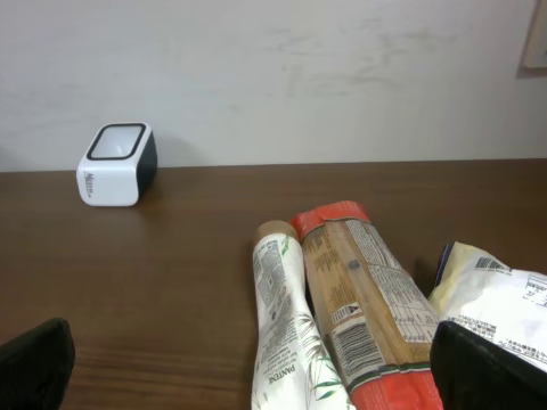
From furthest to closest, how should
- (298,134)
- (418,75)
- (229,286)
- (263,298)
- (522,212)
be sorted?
(298,134)
(418,75)
(522,212)
(229,286)
(263,298)

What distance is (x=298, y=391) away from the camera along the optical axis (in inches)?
8.12

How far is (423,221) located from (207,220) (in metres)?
0.267

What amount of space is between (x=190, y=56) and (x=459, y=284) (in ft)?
1.514

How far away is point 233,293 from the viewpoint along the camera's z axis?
1.178 feet

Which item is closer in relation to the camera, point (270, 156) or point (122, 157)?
point (122, 157)

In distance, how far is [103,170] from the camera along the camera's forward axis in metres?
0.495

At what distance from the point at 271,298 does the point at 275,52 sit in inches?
15.08

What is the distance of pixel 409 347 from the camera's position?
8.39 inches

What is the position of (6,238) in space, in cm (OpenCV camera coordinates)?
(-35.1, 4.4, 46.1)

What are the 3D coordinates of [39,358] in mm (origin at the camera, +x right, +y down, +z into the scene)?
(-51, 33, 77)

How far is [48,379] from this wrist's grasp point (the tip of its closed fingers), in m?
0.048

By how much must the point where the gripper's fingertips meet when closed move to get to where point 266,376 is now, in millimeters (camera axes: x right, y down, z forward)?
(1, 70, 130)

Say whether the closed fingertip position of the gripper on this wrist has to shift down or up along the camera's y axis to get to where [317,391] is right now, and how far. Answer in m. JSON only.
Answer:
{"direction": "down", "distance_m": 0.066}

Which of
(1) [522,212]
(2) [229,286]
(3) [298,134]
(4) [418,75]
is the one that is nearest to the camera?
(2) [229,286]

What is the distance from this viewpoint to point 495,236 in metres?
0.425

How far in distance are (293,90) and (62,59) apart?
0.362 metres

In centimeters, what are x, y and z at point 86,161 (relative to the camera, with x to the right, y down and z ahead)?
(-26.8, -6.3, 51.1)

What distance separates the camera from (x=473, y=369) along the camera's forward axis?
80 mm

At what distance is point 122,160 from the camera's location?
50.8 cm

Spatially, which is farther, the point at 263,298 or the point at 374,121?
the point at 374,121

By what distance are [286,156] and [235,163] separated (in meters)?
0.088

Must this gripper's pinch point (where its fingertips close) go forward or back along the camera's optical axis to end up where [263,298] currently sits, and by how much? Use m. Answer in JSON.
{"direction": "forward", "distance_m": 0.196}

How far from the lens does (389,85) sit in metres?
0.545

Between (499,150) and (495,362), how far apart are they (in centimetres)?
60.3

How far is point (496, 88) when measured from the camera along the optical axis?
0.537 meters

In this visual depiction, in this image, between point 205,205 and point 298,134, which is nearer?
point 205,205
